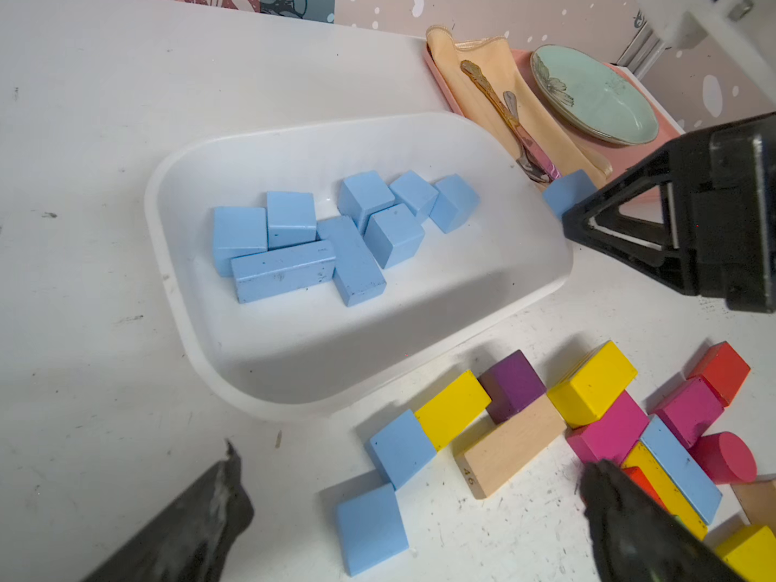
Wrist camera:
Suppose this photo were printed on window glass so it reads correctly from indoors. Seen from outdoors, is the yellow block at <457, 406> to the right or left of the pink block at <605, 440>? Right.
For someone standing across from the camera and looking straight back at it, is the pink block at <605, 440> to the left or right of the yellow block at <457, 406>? Left.
